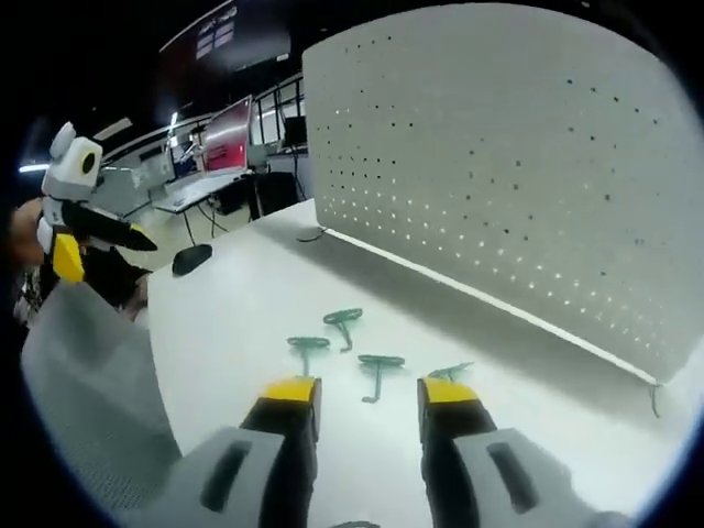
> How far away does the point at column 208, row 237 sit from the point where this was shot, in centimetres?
I'd say 232.3 cm.
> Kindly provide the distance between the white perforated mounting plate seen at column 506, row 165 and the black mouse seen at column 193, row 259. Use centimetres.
Estimated: 53.0 cm.
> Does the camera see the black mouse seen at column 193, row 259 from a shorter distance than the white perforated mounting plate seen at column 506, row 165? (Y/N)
N
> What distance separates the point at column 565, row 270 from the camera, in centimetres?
18.2 cm, roughly.
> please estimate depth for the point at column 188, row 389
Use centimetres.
Approximately 17.0 cm.
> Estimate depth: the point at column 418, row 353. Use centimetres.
Close to 22.0 cm.
